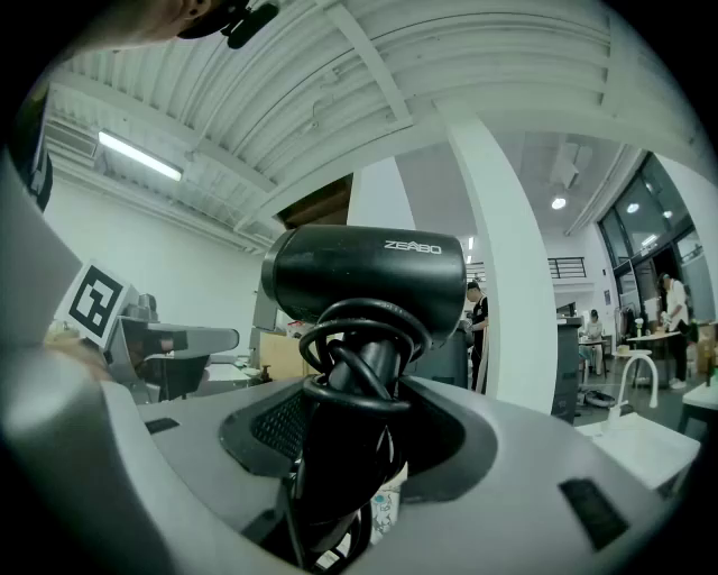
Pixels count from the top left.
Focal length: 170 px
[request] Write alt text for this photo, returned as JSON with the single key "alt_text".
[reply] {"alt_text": "Fisheye view of a cylindrical device with a coiled cable in front of a large indoor workspace with people in the background."}
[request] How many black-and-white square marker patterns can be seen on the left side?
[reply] There is one black-and-white square marker pattern.
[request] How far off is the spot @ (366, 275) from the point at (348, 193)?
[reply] Roughly 1.82 metres.
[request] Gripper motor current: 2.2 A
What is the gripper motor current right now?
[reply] The gripper motor current is 2.2 A.
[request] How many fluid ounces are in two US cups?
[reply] 16 fluid ounces
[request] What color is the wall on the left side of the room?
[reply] The wall on the left is white.
